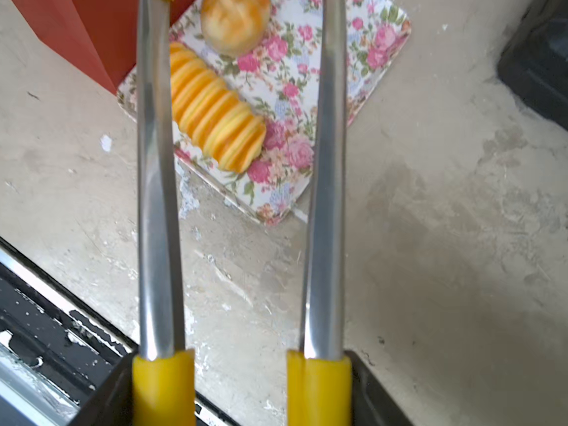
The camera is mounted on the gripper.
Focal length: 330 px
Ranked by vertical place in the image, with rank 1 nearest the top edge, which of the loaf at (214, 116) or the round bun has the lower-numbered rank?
The round bun.
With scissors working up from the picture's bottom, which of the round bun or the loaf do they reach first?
The loaf.
